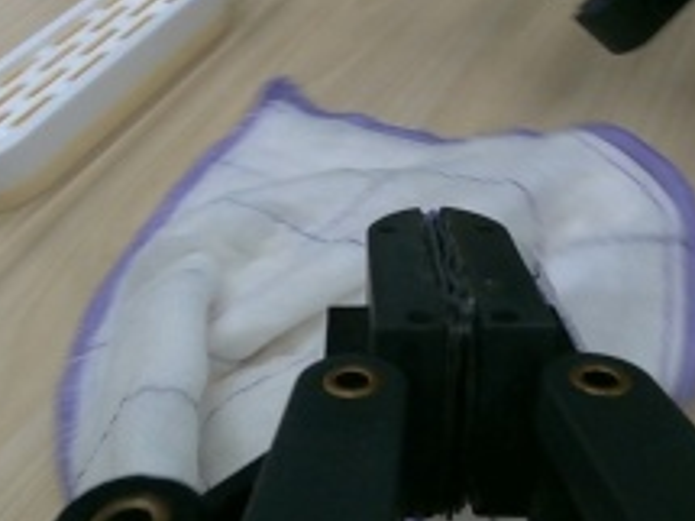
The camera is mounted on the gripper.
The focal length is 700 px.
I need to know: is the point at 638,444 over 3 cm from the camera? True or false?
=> True.
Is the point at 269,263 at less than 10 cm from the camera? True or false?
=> False.
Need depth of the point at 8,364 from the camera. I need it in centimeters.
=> 22.4 cm.
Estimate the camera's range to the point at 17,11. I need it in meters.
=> 0.358 m.
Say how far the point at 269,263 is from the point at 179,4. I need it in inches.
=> 5.4 in.
